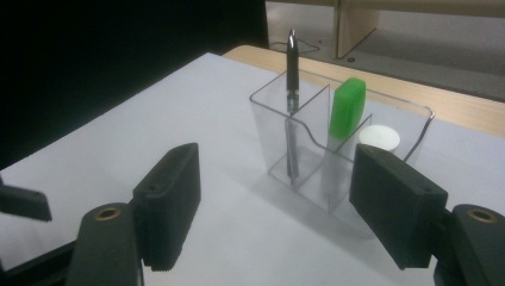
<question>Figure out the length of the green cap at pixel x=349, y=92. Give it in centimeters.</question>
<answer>4.6 centimeters.</answer>
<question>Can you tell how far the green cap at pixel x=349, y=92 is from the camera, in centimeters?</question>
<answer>17.3 centimeters.</answer>
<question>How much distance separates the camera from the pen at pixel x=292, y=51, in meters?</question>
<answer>0.234 meters.</answer>
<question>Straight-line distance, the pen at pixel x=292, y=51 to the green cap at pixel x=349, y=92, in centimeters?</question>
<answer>8.3 centimeters.</answer>
